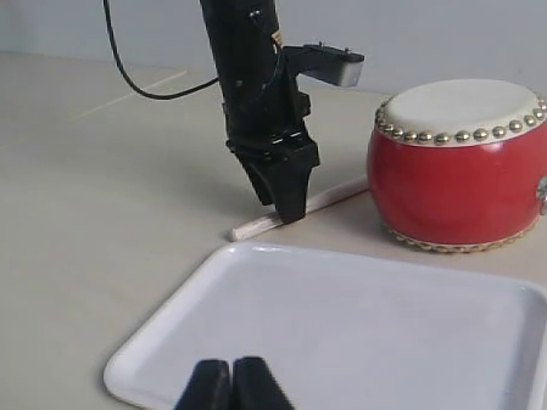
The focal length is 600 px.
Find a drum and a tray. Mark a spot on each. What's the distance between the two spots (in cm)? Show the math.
Drum: pixel (462, 151), depth ≈ 42.7 cm
Tray: pixel (413, 364), depth ≈ 38.3 cm
Offset across the image ≈ 15.0 cm
Depth offset = 42.7 - 38.3 = 4.4 cm
Total distance = √(offset across the image² + depth offset²) = √(15.0² + 4.4²) = 15.6 cm
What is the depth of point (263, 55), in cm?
47.3
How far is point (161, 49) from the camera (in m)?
1.12
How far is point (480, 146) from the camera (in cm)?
42.4
